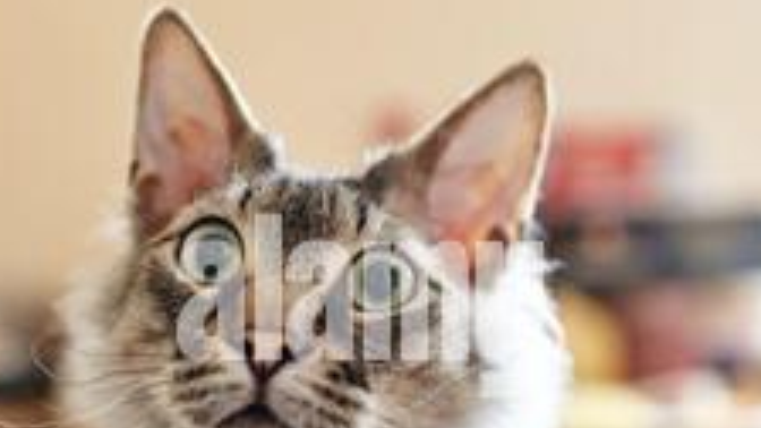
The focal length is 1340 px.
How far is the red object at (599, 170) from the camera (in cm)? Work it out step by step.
Edges: (546, 169), (665, 169)
Actual size: about 16.6 cm
Apparent size = 665 - 546 = 119 px
Distance = focal length * actual size / apparent size = 1340 * 16.6 / 119 = 186.9 cm
